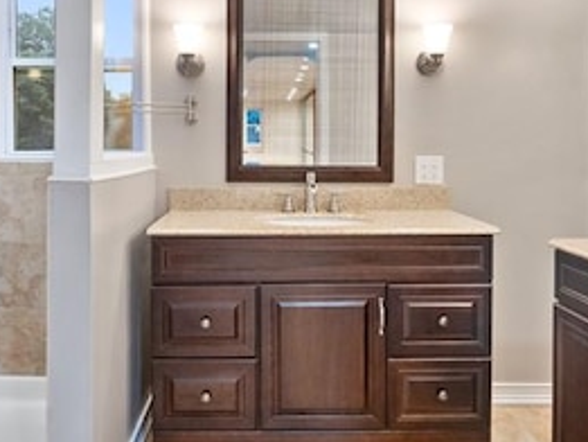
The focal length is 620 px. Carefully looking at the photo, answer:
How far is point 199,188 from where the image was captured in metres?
2.82

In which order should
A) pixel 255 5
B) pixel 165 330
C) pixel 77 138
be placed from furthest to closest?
pixel 255 5 > pixel 165 330 > pixel 77 138

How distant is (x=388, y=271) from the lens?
2.34 m

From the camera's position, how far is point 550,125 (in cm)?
294

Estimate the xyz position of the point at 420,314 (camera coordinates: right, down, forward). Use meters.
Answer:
(0.46, 0.33, 2.36)

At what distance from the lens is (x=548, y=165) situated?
9.74 feet

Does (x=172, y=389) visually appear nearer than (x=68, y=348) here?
No

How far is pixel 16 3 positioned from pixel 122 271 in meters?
1.59

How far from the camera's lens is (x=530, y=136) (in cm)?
295

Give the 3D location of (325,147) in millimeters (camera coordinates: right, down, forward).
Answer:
(138, -348, 2852)

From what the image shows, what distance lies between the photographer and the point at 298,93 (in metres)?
2.80

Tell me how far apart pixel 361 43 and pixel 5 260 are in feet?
6.47

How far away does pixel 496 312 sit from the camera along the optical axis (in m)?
3.04

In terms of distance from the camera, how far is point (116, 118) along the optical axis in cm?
231

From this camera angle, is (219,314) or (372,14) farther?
(372,14)

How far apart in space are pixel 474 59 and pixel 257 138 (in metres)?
1.08

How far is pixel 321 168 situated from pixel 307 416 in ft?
3.54

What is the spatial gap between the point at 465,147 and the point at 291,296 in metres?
1.19

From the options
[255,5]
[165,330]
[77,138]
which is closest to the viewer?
[77,138]

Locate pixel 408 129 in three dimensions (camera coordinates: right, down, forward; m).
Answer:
(0.53, -0.44, 2.89)

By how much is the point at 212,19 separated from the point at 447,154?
4.14ft

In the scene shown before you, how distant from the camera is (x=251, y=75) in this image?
278 centimetres

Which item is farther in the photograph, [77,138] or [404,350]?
[404,350]
